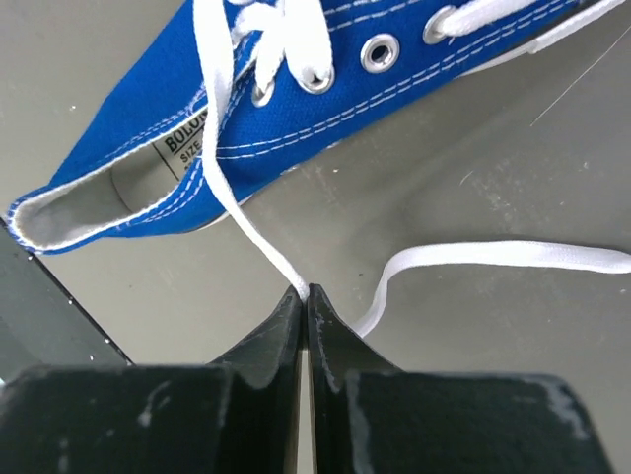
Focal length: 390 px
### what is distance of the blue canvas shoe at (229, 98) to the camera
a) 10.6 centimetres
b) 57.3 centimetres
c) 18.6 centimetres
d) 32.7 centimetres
a) 10.6 centimetres

